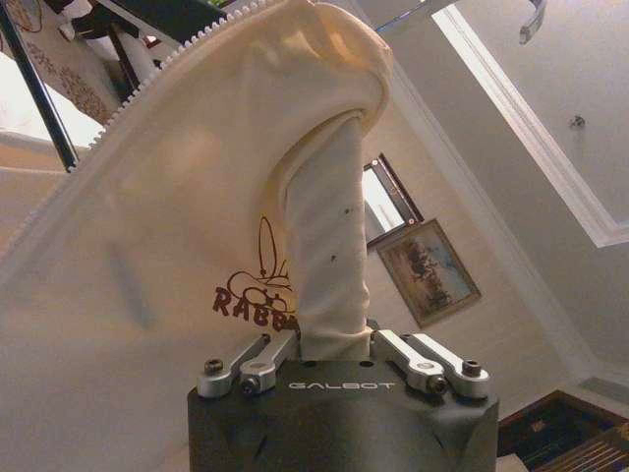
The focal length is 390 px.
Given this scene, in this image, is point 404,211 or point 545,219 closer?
point 545,219

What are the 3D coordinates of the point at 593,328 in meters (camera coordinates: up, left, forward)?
(-0.719, -2.272, 3.050)

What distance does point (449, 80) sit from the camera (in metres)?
3.116

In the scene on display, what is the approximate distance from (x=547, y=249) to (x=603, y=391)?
3.697ft

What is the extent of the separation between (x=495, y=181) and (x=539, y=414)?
196.8 centimetres

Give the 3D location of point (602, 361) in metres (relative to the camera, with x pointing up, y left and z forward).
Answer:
(-1.016, -2.440, 3.166)

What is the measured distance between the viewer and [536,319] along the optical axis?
338.0cm

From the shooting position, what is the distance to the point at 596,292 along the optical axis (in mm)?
2779

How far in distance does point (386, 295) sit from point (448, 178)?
4.141 ft

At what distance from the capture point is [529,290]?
11.218 feet

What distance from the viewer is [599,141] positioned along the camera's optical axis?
7.261ft

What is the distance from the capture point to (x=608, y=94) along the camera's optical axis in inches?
79.23

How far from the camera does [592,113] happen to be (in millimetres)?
2161

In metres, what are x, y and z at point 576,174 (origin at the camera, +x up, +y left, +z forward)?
(0.425, -1.752, 2.498)

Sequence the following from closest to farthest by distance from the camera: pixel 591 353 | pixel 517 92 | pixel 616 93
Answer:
pixel 616 93 → pixel 517 92 → pixel 591 353

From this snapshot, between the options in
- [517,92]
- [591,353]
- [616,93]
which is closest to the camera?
[616,93]

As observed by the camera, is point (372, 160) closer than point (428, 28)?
No

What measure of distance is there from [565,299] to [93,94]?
163.37 inches

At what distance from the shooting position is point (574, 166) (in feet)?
8.203

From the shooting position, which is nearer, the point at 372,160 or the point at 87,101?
the point at 87,101

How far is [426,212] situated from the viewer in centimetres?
362.6

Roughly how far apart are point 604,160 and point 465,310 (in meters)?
1.672

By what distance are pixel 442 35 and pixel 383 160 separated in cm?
115.7
